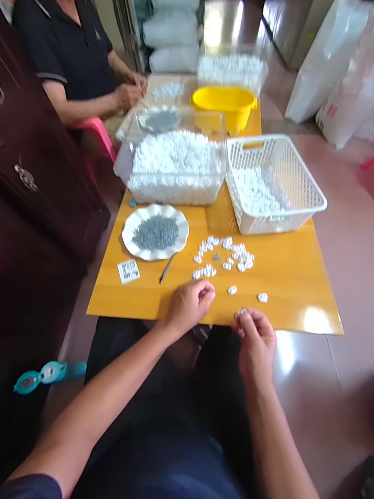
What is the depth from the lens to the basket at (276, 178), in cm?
59.7
